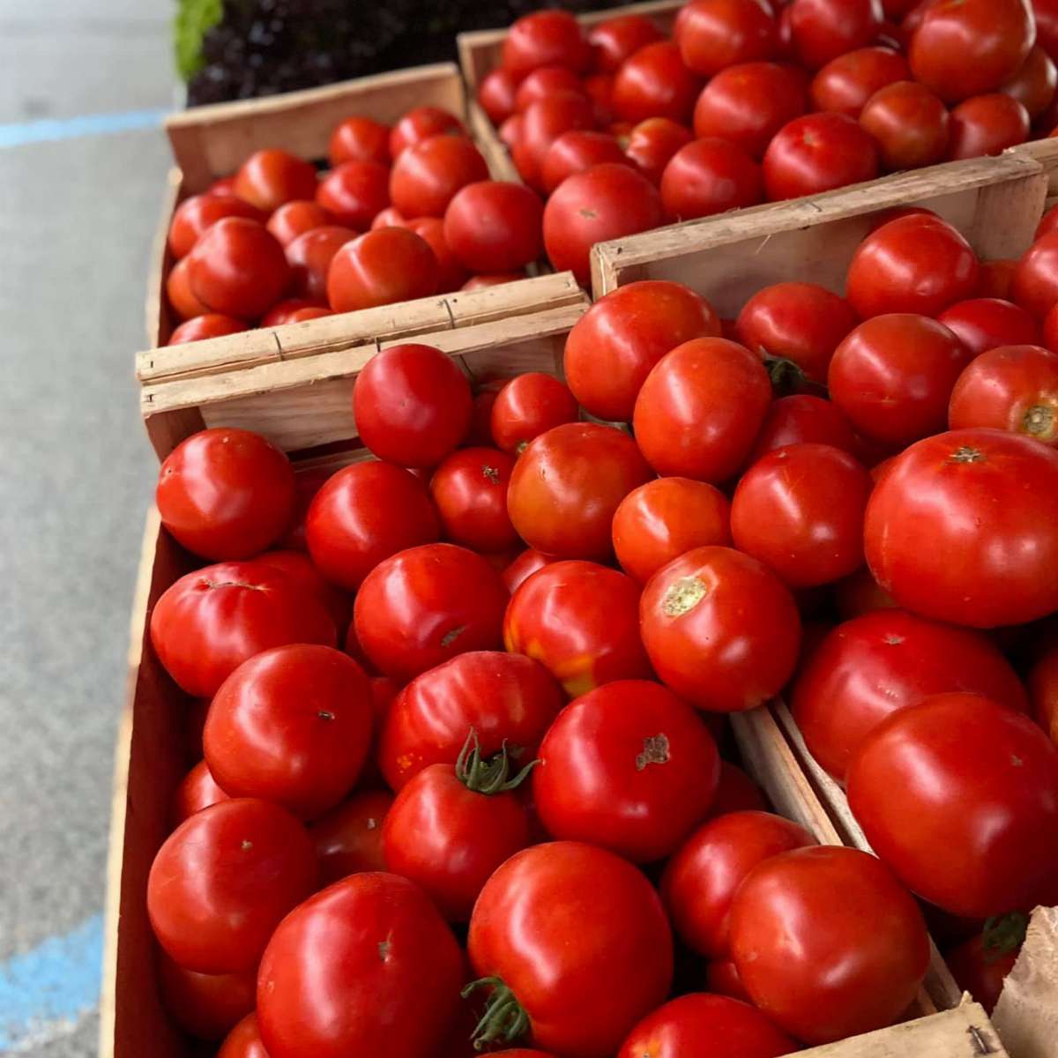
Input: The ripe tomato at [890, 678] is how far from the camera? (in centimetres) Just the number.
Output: 65.4
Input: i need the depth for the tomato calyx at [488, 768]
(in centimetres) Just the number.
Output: 67.0
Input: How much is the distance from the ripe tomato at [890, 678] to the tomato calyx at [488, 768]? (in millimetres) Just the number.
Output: 169
